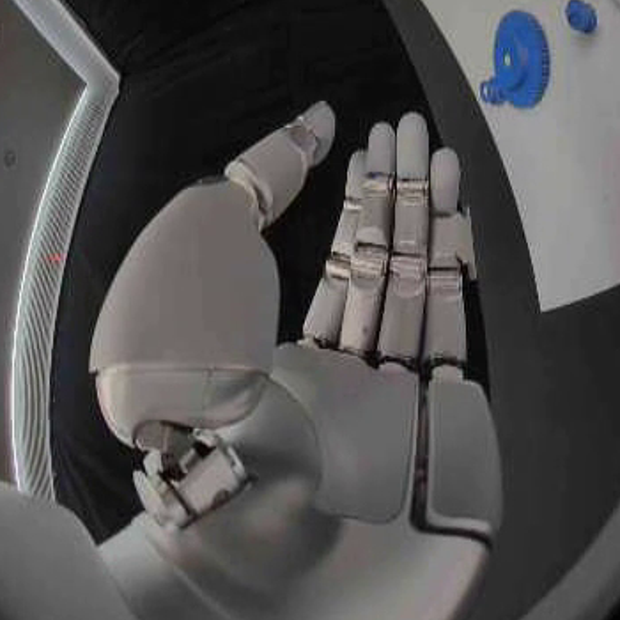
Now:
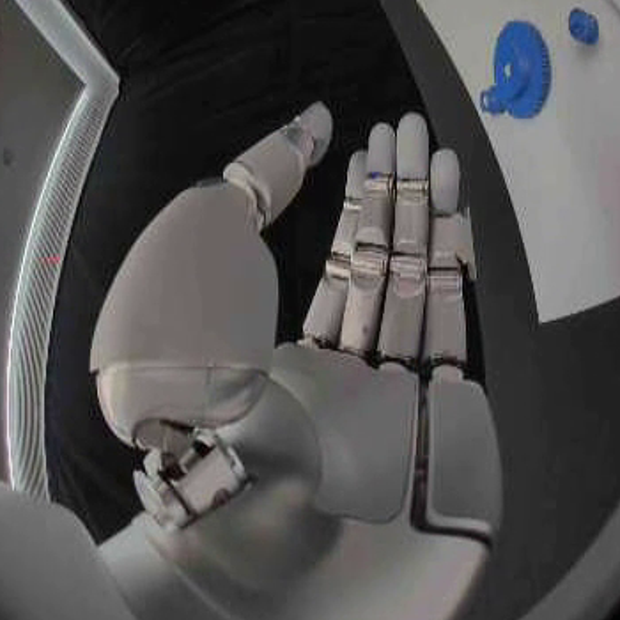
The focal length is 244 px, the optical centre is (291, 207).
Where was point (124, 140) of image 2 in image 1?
[126, 139]
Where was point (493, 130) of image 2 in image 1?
[493, 120]
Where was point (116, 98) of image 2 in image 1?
[116, 98]
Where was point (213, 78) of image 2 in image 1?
[213, 75]
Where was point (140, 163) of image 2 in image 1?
[142, 162]
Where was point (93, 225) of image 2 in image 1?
[95, 225]
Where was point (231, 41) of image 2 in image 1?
[231, 38]
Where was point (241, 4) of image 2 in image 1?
[241, 1]
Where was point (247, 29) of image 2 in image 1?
[246, 25]
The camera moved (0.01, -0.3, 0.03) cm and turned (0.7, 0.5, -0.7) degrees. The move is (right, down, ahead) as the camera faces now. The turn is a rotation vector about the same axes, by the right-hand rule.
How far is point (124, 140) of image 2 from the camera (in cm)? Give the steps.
In image 1: (126, 139)
Lens distortion: too large to triangulate
Depth by eye ≈ 102.4 cm
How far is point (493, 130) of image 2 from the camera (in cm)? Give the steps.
In image 1: (493, 120)
Lens distortion: too large to triangulate
Depth by eye ≈ 18.1 cm
